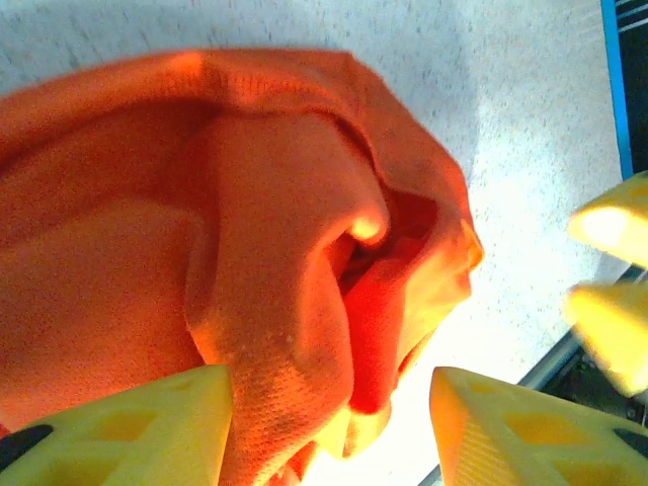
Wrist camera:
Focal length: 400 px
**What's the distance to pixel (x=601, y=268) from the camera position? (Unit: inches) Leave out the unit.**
21.0

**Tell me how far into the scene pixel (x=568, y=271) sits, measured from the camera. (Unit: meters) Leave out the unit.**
0.477

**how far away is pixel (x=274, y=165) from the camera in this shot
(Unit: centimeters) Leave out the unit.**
14.3

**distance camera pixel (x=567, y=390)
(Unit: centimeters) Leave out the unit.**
45.9

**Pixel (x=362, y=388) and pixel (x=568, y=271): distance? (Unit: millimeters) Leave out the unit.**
441

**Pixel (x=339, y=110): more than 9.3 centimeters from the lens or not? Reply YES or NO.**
YES

